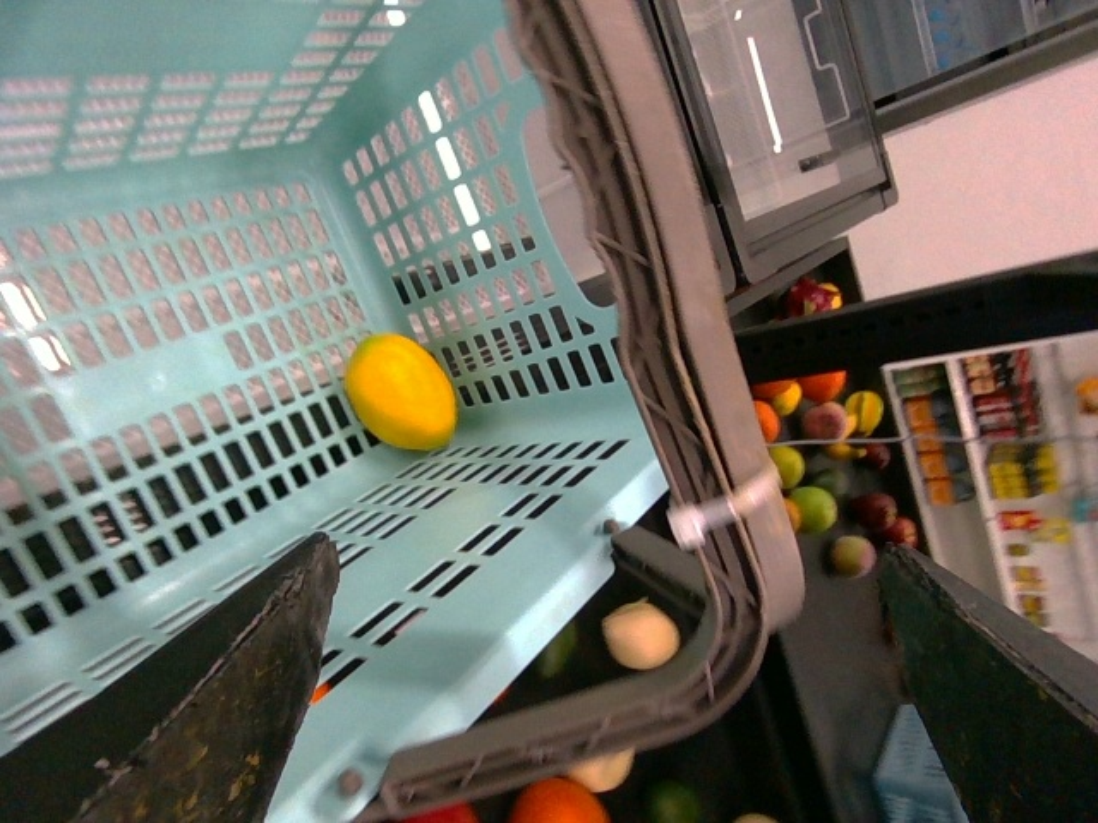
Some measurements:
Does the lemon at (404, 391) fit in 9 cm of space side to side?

Yes.

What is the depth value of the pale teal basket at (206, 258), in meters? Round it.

0.37 m.

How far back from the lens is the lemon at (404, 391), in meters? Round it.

0.39 m.

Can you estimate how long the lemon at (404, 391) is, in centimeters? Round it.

8 cm.

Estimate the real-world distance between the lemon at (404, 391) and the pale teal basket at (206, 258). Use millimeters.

127 mm.

